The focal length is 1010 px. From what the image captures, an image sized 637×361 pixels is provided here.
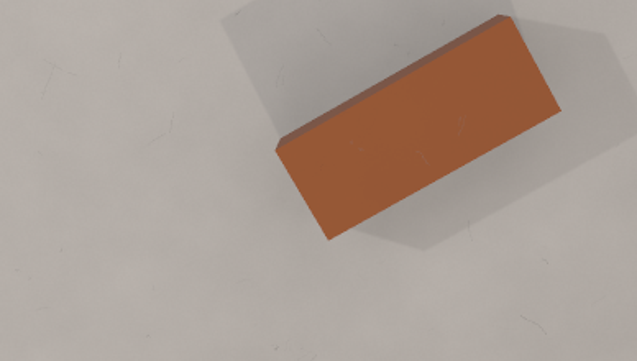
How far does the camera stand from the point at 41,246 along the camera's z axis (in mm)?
354

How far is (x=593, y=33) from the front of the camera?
335mm

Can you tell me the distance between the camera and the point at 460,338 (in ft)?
1.168

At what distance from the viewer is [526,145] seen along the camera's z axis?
0.342 m

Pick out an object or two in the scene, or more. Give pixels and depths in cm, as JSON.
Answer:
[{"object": "block", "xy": [417, 125], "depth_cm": 31.6}]

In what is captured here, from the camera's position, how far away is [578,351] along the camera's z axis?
0.356 m

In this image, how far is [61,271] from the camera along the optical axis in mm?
356

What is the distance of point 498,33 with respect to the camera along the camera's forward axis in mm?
310
